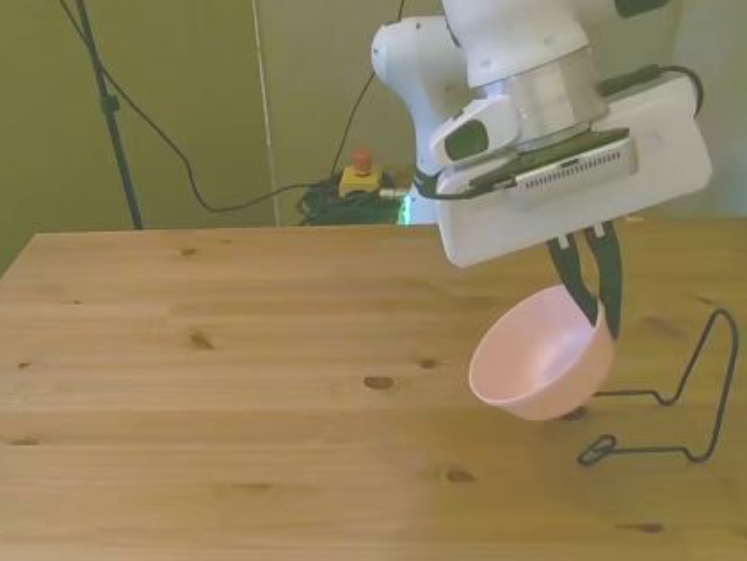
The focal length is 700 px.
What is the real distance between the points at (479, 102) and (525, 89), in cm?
3.8
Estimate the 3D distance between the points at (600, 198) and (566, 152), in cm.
4.7
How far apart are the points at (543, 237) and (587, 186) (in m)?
0.048
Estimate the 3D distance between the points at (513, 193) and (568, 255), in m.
0.066
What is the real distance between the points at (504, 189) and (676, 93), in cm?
13.2
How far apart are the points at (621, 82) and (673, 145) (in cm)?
5.7
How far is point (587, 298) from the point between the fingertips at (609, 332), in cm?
4.0
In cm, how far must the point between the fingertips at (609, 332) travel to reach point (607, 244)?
7.6
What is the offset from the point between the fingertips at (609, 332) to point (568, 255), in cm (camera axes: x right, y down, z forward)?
-4.1, -6.0, -2.6
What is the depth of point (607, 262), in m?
0.531
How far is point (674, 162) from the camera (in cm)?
49.7
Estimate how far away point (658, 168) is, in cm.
49.9
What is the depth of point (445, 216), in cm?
52.3
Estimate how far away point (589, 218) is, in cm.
51.6
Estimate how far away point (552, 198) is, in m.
0.515
